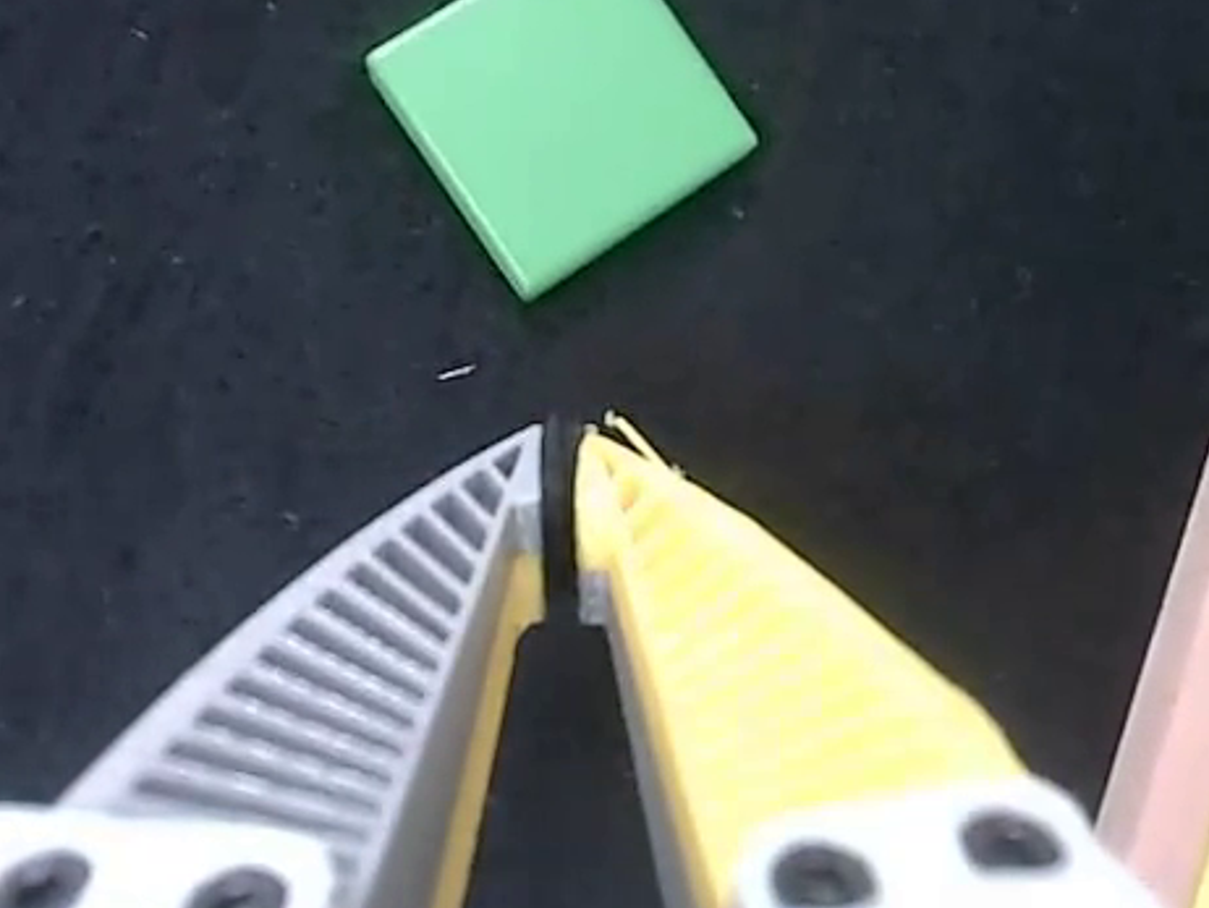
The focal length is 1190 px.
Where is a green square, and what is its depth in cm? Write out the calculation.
Location: (563, 108)
Edge pixels: (440, 184), (678, 23)
Size in the image = sqrt((678 - 440)^2 + (184 - 23)^2) = 287 px
Actual size: about 3.5 cm
Distance = focal length * actual size / size in the image = 1190 * 3.5 / 287 = 14.5 cm
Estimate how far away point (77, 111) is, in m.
0.144
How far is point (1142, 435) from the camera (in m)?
0.156
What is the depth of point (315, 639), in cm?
9.6
